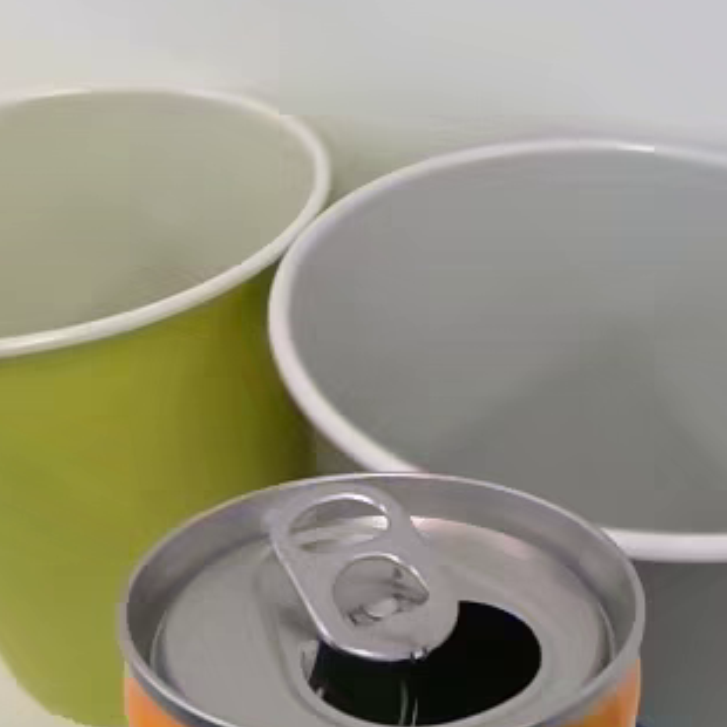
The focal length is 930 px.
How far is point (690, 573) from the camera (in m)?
0.198
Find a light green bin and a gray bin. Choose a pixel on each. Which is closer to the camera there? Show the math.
Light green bin: pixel (52, 367), depth ≈ 26.0 cm
Gray bin: pixel (615, 392), depth ≈ 40.2 cm
Comparison: 26.0 < 40.2
Closer to the camera: light green bin
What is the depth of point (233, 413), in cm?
31.7
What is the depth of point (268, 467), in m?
0.354
